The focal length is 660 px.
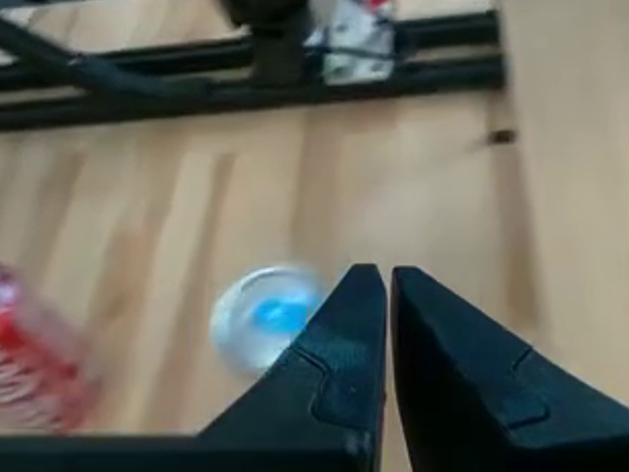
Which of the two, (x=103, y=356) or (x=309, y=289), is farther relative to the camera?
(x=103, y=356)

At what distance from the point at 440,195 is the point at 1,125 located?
401 millimetres

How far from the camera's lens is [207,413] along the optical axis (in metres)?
0.412

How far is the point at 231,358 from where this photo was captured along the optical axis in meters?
0.279

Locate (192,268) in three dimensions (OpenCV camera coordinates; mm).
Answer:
(-85, 22, 475)

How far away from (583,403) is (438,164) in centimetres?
42.8

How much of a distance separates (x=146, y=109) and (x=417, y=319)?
51.9cm

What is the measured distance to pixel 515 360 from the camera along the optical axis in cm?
7.3

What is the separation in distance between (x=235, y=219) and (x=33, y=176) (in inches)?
7.72

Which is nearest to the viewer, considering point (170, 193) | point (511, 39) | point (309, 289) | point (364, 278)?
point (364, 278)

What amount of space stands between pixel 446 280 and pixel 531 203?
158 millimetres

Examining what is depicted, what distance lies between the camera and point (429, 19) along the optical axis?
54.0 centimetres

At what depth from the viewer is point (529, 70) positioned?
0.316 metres

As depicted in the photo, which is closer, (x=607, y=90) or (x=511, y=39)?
(x=607, y=90)

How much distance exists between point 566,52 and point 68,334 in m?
0.318

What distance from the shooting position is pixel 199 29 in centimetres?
63.4

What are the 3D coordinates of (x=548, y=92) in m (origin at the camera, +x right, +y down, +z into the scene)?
(0.110, -0.067, 0.306)

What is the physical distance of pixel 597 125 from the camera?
28.9cm

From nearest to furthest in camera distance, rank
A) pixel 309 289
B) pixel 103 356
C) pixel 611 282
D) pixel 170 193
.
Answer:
1. pixel 611 282
2. pixel 309 289
3. pixel 103 356
4. pixel 170 193

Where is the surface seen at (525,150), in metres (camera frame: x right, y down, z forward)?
(0.094, -0.038, 0.291)

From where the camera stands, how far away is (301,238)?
1.543 ft

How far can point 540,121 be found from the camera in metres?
0.298
